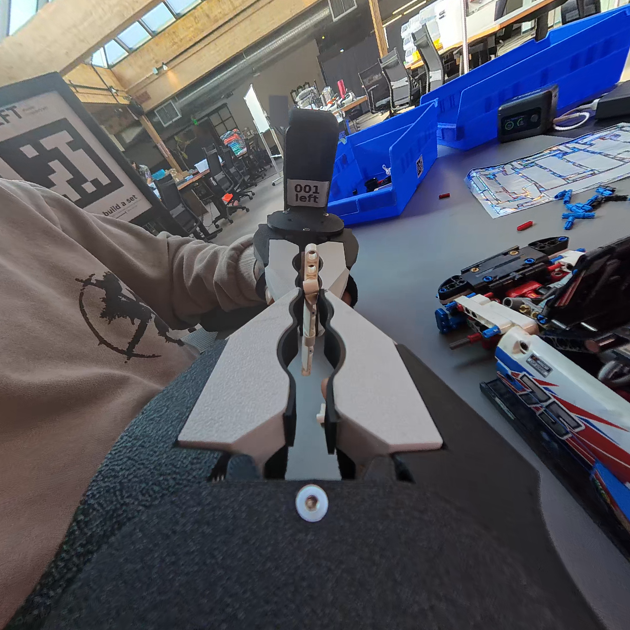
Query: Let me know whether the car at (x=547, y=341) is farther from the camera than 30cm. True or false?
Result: False.
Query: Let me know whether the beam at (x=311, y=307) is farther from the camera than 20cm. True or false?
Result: False.
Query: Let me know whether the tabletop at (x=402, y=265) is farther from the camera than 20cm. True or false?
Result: True.
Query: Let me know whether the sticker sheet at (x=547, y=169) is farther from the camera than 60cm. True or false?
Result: False.
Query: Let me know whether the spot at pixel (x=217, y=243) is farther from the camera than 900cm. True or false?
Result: False.
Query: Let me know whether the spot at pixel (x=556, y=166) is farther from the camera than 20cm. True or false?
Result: True.
